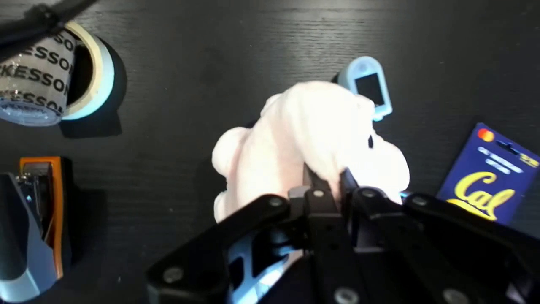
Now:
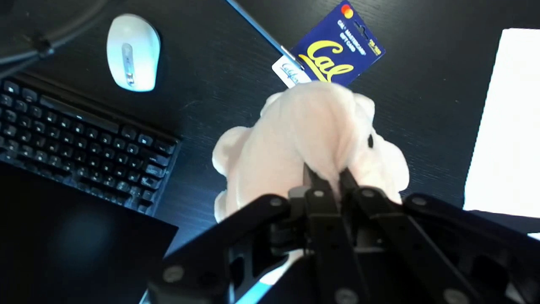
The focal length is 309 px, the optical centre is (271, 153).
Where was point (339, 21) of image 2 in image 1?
[480, 148]
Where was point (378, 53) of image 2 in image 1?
[535, 165]
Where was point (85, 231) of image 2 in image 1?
out of view
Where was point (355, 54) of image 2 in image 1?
[510, 175]
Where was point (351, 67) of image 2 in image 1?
[511, 192]
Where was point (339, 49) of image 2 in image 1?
[491, 177]
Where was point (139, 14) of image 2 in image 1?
hidden
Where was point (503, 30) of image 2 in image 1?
out of view
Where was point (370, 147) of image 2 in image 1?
moved
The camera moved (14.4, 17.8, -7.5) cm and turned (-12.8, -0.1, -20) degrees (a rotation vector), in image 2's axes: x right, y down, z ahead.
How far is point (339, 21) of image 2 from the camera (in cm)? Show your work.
In image 1: (480, 148)
Lens distortion: small
Corrected for the turn = (480, 148) rotated by (12.8, 0.1, 20) degrees = (482, 152)
Parallax in x = 482 - 339 = 143 px
Pixels from centre = 482 - 271 = 211 px
Depth = (focal length × move right - pixels from centre × move ahead) / parallax = (309 × 14.4 - 211 × (-7.5)) / 143 = (4449.6 - (-1582.5)) / 143 = 6032.1 / 143 = 42.2 cm
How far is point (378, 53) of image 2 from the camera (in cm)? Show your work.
In image 1: (535, 165)
Lens distortion: small
Corrected for the turn = (535, 165) rotated by (12.8, 0.1, 20) degrees = (524, 186)
Parallax in x = 524 - 378 = 146 px
Pixels from centre = 524 - 271 = 253 px
Depth = (focal length × move right - pixels from centre × move ahead) / parallax = (309 × 14.4 - 253 × (-7.5)) / 146 = (4449.6 - (-1897.5)) / 146 = 6347.1 / 146 = 43.5 cm
